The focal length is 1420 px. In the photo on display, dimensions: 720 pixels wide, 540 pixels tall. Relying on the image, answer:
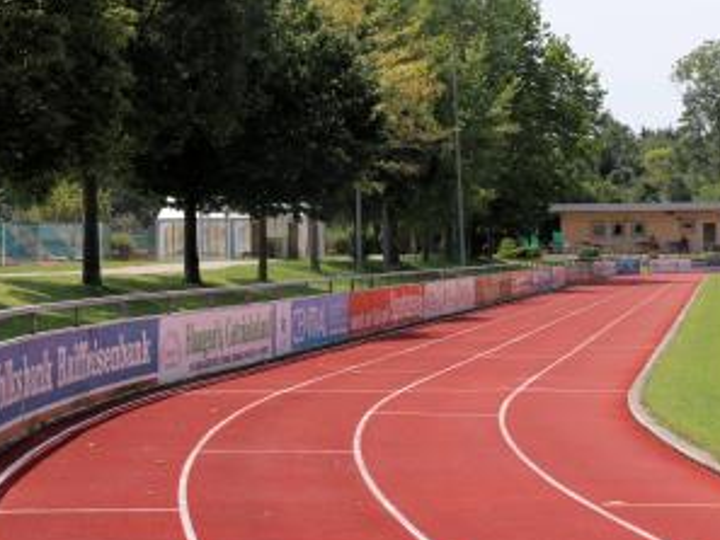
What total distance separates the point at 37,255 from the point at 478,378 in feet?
114

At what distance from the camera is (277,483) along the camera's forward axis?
15.3 meters

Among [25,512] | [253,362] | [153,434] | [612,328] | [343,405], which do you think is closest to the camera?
[25,512]

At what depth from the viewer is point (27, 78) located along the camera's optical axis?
31.1 metres

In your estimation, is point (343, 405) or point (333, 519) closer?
point (333, 519)

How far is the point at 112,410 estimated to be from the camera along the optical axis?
2124 centimetres

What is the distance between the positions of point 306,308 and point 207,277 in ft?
72.2

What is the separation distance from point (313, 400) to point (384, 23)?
156 feet

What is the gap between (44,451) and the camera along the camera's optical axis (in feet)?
55.2

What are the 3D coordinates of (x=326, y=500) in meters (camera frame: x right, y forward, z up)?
(-0.35, 14.45, -2.33)

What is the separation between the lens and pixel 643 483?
15973 millimetres

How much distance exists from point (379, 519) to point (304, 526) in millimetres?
846

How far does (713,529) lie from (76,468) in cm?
688

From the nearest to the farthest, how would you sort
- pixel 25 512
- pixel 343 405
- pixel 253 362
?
pixel 25 512 → pixel 343 405 → pixel 253 362

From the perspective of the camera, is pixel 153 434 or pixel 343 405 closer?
pixel 153 434

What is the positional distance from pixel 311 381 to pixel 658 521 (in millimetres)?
13291

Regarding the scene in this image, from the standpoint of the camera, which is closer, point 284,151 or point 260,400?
point 260,400

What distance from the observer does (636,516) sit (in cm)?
1388

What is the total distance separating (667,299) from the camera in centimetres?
6153

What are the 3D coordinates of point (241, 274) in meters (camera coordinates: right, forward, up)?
(-4.78, 56.82, -0.20)

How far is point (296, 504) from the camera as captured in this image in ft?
46.1

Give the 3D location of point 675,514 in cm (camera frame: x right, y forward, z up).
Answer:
(306, 1411, -238)

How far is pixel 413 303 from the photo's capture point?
42.6 meters
